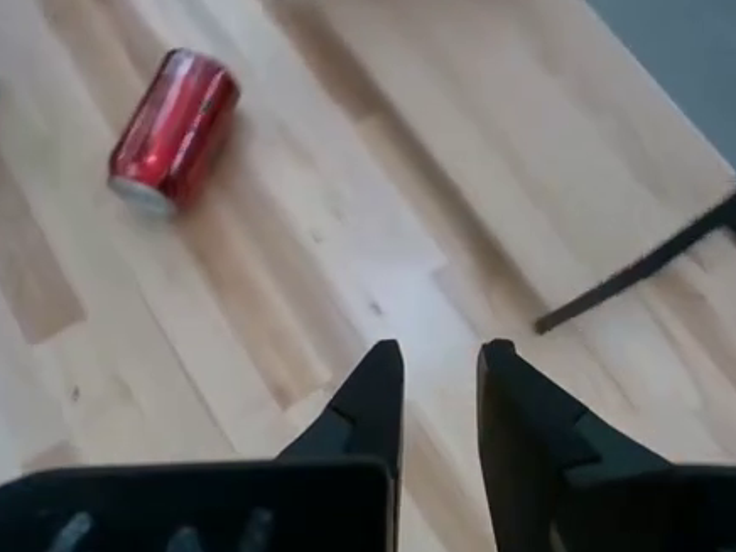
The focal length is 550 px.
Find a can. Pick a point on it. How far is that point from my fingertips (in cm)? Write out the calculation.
Where the fingertips would meet: pixel (445, 366), depth ≈ 10.9 cm
Can: pixel (178, 129), depth ≈ 40.3 cm
Forward = object depth - fingertip depth = 40.3 - 10.9 = 29.4 cm
Right of the fingertips ≈ -16.9 cm
Down from the fingertips ≈ -12.5 cm
Distance = √(forward² + right² + down²) = √(29.4² + (-16.9)² + (-12.5)²) = 36.1 cm
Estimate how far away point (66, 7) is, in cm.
49.5
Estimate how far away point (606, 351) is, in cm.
43.3
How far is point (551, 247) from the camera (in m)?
0.413
